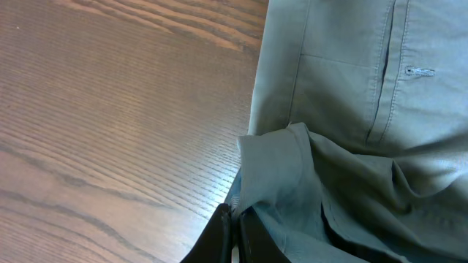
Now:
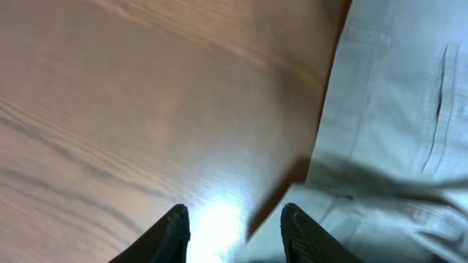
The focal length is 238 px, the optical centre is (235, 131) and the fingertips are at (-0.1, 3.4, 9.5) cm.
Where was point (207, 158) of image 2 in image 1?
[180, 156]
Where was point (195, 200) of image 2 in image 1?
[173, 201]
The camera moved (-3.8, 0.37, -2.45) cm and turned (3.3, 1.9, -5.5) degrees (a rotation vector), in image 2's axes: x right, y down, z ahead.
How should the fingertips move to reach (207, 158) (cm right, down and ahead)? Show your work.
Match in image 1: (180, 156)
Lens distortion: small
Without the rotation = (180, 156) rotated by (-3.3, -1.9, 5.5) degrees = (168, 164)
Shift in x = 168 - 207 = -39 px
Pixels from centre = 168 - 235 = -67 px
Depth = (focal length * move right - pixels from centre * move ahead) / shift = (238 * (-3.8) - (-67) * (-2.45)) / (-39) = (-904.4 - 164.15) / (-39) = -1068.55 / (-39) = 27.4 cm
Right of the camera = (x - centre x) * depth / focal length = (207 - 235) * 27.4 / 238 = -3.2 cm
Down from the camera = (y - centre y) * depth / focal length = (158 - 131) * 27.4 / 238 = 3.1 cm
Offset = (right, down, depth) - fingertips = (-3.2, 3.1, 27.4) - (-0.1, 3.4, 9.5) = (-3.1, -0.3, 17.9) cm
Between the fingers? no
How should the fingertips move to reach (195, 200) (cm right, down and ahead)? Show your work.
Match in image 1: (173, 201)
Lens distortion: small
Without the rotation = (173, 201) rotated by (-3.3, -1.9, 5.5) degrees = (156, 210)
Shift in x = 156 - 195 = -39 px
Pixels from centre = 156 - 235 = -79 px
Depth = (focal length * move right - pixels from centre * move ahead) / shift = (238 * (-3.8) - (-79) * (-2.45)) / (-39) = (-904.4 - 193.55) / (-39) = -1097.95 / (-39) = 28.2 cm
Right of the camera = (x - centre x) * depth / focal length = (195 - 235) * 28.2 / 238 = -4.7 cm
Down from the camera = (y - centre y) * depth / focal length = (200 - 131) * 28.2 / 238 = 8.2 cm
Offset = (right, down, depth) - fingertips = (-4.7, 8.2, 28.2) - (-0.1, 3.4, 9.5) = (-4.6, 4.8, 18.7) cm
Between the fingers? no
